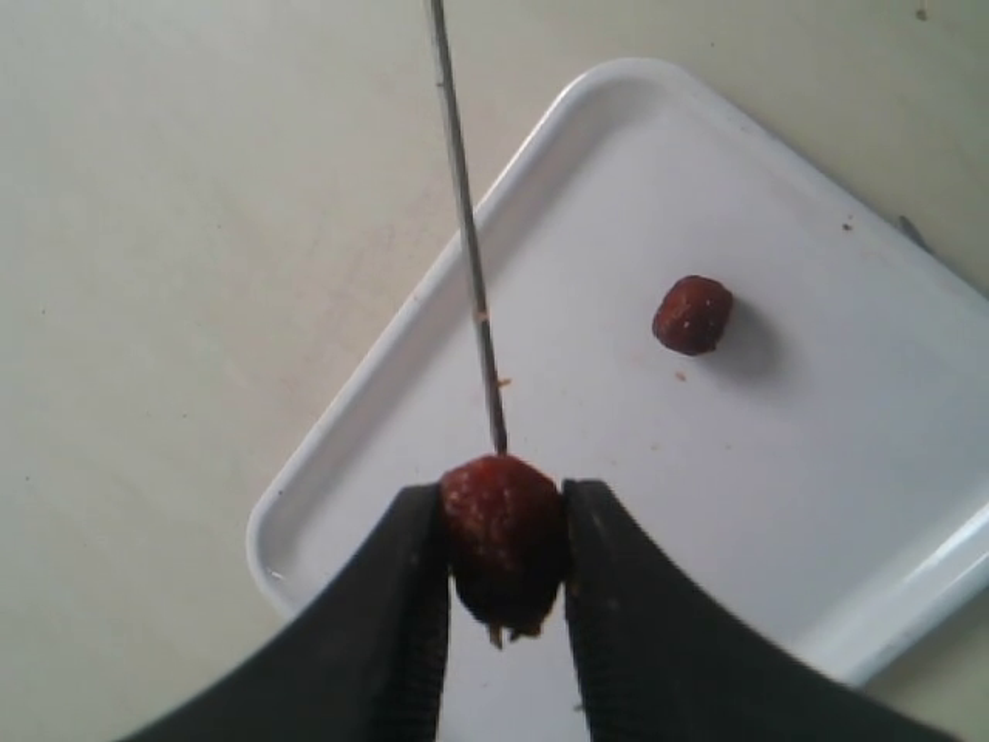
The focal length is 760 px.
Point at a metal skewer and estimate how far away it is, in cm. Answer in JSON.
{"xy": [482, 309], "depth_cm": 27.4}
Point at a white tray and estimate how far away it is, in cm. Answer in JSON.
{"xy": [808, 475], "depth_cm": 24.5}
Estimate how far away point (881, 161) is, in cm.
22.7
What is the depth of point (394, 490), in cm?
30.0
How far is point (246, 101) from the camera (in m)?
0.302
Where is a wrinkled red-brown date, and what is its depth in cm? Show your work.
Location: (502, 509)
Edge pixels: (495, 456), (523, 635)
Apparent size = sqrt((523 - 495)^2 + (635 - 456)^2) = 181 px
Actual size: about 2.6 cm
Depth = focal length * actual size / apparent size = 760 * 2.6 / 181 = 10.9 cm
